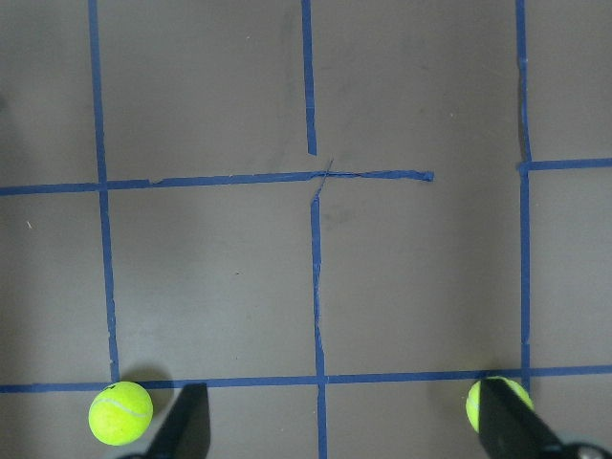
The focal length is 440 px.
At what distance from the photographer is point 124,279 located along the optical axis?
0.52 meters

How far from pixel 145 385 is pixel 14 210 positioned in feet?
0.85

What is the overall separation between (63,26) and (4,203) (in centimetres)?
21.6

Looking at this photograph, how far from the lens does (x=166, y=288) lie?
0.52 m

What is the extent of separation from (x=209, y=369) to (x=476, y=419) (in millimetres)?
309

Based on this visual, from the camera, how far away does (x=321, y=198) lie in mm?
512

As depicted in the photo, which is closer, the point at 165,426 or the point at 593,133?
the point at 165,426

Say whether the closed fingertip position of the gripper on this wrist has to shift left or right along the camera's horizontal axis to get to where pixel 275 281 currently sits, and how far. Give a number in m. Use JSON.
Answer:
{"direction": "left", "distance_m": 0.049}

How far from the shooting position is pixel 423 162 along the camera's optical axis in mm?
506

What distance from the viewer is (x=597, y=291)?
1.683 feet

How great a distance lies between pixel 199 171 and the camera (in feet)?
1.68

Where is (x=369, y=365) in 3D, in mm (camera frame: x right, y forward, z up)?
(74, 525, -160)

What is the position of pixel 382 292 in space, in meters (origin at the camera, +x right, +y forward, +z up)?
(0.088, 0.518, -0.071)

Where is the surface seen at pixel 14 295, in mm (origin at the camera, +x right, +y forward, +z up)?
(-349, 527, -76)

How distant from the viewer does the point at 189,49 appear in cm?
50.2

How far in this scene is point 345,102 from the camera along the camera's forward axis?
50.3cm

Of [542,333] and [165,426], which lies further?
[542,333]

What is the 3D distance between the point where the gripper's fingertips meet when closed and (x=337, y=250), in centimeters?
35.8

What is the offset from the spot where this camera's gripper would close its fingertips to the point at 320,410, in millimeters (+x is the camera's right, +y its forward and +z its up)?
(4, 371, -157)

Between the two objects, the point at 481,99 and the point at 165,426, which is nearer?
the point at 165,426

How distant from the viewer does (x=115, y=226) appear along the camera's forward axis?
0.52m

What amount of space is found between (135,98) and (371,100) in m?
0.27

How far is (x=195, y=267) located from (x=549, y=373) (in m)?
0.43

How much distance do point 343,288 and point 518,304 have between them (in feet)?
0.67

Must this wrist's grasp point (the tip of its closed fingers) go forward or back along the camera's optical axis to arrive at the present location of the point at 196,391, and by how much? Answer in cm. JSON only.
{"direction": "back", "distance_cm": 1.9}
